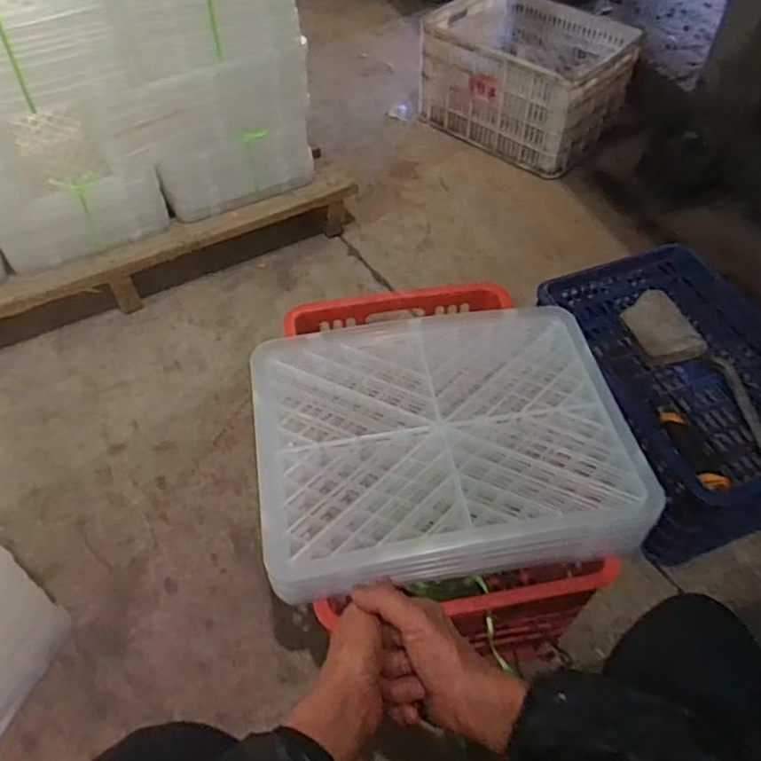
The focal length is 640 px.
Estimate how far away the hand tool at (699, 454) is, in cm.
96.5
